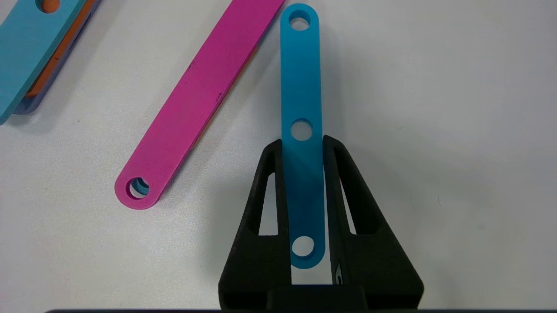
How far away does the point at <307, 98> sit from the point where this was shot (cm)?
12.9 centimeters, roughly.

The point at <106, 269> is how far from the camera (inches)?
Roughly 5.1 inches.

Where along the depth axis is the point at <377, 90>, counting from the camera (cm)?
Roughly 14.6 centimeters.

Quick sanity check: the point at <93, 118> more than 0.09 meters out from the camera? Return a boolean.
true

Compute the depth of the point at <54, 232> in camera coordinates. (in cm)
Close to 12.6 centimeters.

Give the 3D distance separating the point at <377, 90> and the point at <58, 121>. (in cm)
About 15.4 centimeters apart.

